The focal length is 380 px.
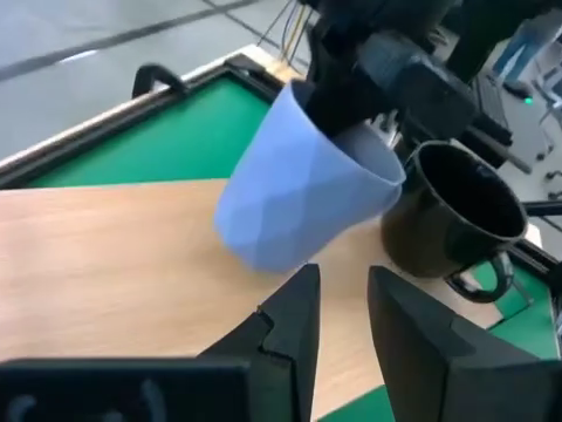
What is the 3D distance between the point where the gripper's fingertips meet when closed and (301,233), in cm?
11.7

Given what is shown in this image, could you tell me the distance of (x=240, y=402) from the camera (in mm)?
36

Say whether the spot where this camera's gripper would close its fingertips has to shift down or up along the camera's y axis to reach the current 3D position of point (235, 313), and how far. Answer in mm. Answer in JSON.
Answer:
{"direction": "down", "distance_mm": 47}

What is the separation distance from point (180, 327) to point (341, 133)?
15.8 centimetres

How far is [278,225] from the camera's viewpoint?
224mm

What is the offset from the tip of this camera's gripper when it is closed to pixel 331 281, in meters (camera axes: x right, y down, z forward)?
(0.022, 0.037, 0.193)

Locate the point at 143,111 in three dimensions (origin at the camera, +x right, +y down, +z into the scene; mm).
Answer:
(-195, -141, 558)

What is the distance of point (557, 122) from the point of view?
333.7 centimetres

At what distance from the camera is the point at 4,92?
163.3 centimetres

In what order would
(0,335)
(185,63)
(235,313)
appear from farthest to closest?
(185,63), (235,313), (0,335)

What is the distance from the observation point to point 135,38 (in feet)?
7.367

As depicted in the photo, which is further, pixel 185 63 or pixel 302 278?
pixel 185 63

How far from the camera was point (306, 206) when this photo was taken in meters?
0.207

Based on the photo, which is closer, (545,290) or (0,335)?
(0,335)

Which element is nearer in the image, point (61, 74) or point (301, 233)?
point (301, 233)

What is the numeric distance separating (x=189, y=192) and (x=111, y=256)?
0.265 ft

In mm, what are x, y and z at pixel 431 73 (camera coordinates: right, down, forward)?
(63, -58, 155)

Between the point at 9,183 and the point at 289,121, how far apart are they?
356mm

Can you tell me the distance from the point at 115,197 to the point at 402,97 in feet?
0.689

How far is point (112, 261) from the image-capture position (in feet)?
0.806

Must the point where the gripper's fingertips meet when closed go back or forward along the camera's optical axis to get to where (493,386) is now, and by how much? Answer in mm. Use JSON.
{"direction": "back", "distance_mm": 63}

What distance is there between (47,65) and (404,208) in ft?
6.685

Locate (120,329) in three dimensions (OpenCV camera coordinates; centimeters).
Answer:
(-9.0, 6.7, 21.9)

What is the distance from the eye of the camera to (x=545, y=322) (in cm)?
58.8

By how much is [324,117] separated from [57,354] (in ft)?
0.645

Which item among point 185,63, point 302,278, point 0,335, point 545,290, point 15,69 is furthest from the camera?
point 185,63

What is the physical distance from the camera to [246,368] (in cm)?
3.4
